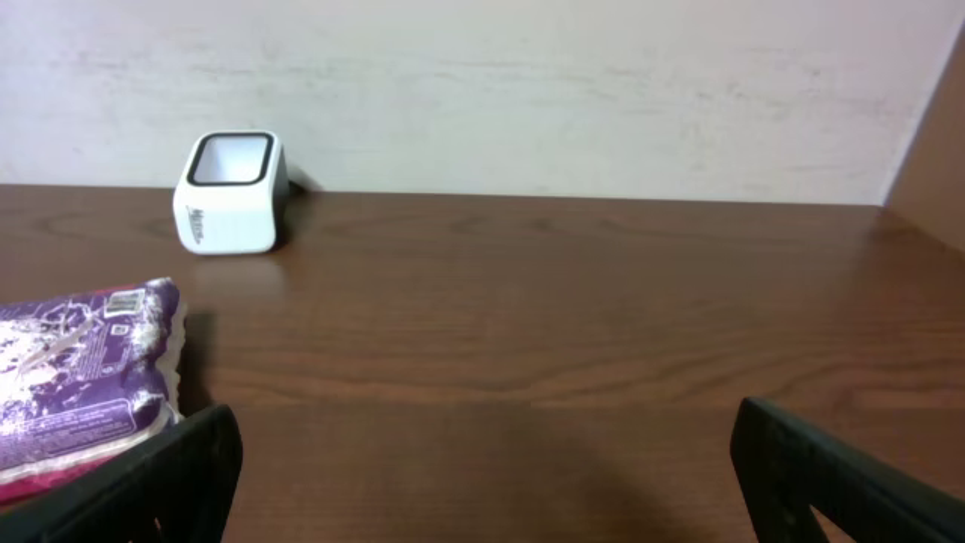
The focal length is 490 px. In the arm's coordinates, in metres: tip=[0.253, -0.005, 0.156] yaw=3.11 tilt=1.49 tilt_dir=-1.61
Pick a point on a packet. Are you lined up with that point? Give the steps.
Packet: at (83, 383)
Where the gripper would land if lowered vertically: below the picture
Gap right in the picture ≈ -0.200 m
Gap up in the picture ≈ 0.120 m
Picture right, in the arm's axes = (cos(yaw), sin(yaw)) = (cos(3.11), sin(3.11)) = (-1.000, 0.032)
Picture up, in the arm's axes = (-sin(yaw), cos(yaw)) = (-0.032, -1.000)
Move = gap right × picture right + gap up × picture up = -0.200 × (-1.000, 0.032) + 0.120 × (-0.032, -1.000) = (0.196, -0.126) m
Goal = tip + move = (0.253, -0.005) + (0.196, -0.126) = (0.449, -0.131) m
Distance to move = √(0.196² + (-0.126)²) = 0.233 m
Lined up (within 0.02 m)? 0.233 ≥ 0.02, so no
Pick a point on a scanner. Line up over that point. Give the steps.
Scanner: at (231, 192)
Where the gripper would land if lowered vertically: below the picture
Gap right in the picture ≈ -0.225 m
Gap up in the picture ≈ 0.356 m
Picture right, in the arm's axes = (cos(yaw), sin(yaw)) = (cos(3.11), sin(3.11)) = (-1.000, 0.032)
Picture up, in the arm's axes = (-sin(yaw), cos(yaw)) = (-0.032, -1.000)
Move = gap right × picture right + gap up × picture up = -0.225 × (-1.000, 0.032) + 0.356 × (-0.032, -1.000) = (0.214, -0.363) m
Goal = tip + move = (0.253, -0.005) + (0.214, -0.363) = (0.467, -0.368) m
Distance to move = √(0.214² + (-0.363)²) = 0.421 m
Already lined up (within 0.02 m)? 0.421 ≥ 0.02, so no
